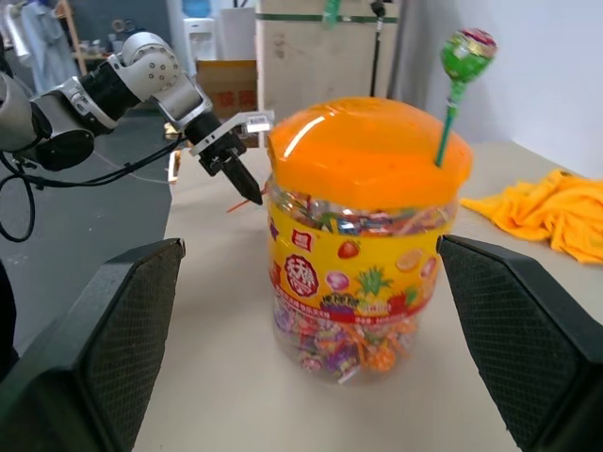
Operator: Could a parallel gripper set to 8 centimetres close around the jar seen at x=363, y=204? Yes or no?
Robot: No.
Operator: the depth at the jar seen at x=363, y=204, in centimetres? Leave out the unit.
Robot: 22.1
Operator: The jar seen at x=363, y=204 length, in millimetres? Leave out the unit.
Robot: 229
